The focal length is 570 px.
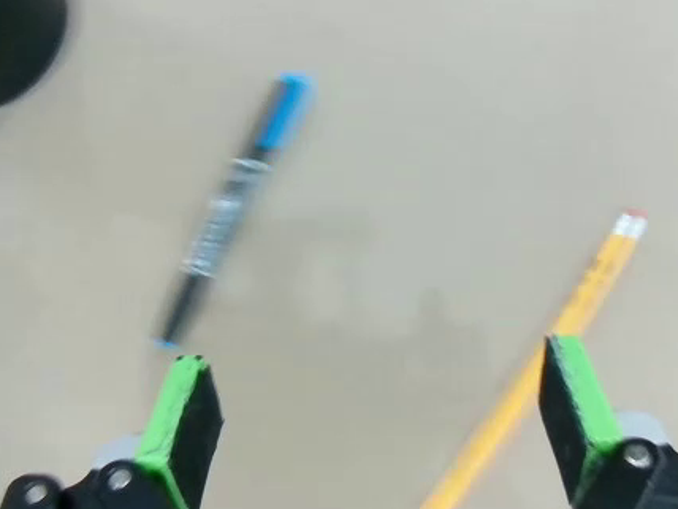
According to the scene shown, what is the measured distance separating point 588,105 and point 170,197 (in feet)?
0.715

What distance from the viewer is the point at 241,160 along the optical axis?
0.250 meters

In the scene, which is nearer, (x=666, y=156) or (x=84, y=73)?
(x=84, y=73)

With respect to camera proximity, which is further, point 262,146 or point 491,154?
point 491,154

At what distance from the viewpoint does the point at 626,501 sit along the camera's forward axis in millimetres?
77

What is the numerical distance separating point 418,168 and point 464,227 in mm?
36

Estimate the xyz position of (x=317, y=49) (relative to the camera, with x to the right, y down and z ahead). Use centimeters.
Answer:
(-1.1, -9.6, 26.0)

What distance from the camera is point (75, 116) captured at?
24.4cm

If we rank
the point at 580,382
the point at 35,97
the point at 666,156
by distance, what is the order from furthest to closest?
the point at 666,156 → the point at 35,97 → the point at 580,382

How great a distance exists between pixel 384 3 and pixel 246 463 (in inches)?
9.05

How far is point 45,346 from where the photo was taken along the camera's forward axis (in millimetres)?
240

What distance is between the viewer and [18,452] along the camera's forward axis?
23.6 cm

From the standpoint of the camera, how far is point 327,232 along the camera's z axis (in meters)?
0.259

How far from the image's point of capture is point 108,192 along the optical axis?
246 mm

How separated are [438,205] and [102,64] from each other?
0.174 m

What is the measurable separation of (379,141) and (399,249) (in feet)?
0.167

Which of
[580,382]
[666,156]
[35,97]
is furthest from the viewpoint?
[666,156]

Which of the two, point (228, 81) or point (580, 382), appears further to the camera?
point (228, 81)

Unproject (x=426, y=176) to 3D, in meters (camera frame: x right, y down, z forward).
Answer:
(0.041, -0.036, 0.266)

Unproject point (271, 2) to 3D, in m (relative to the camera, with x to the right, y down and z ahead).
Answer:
(-0.034, -0.121, 0.257)

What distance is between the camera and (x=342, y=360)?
0.850ft

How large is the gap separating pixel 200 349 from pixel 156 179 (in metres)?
0.078

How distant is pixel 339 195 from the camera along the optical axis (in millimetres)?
260
